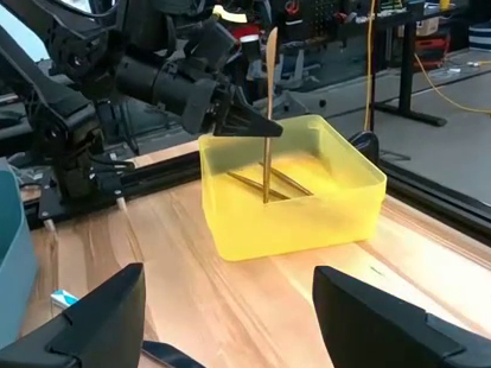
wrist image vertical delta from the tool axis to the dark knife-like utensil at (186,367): Down: 0.166 meters
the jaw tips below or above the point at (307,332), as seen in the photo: Above
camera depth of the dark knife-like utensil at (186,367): 0.305 meters
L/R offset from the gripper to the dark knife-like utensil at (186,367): Left: 0.023 meters
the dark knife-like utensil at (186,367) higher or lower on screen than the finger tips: Lower
